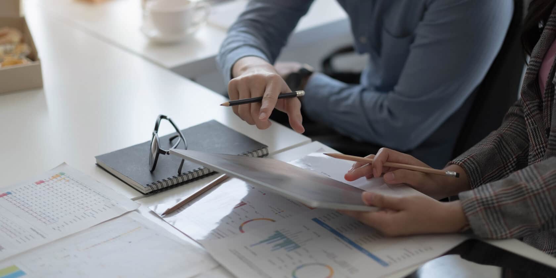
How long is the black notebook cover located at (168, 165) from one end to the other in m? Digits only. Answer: 0.213
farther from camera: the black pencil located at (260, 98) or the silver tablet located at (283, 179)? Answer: black pencil
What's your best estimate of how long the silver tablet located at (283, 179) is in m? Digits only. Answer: 0.234
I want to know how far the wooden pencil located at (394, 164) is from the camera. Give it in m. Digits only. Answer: 0.996
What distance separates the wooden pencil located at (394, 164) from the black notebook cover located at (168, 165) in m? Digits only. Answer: 0.277
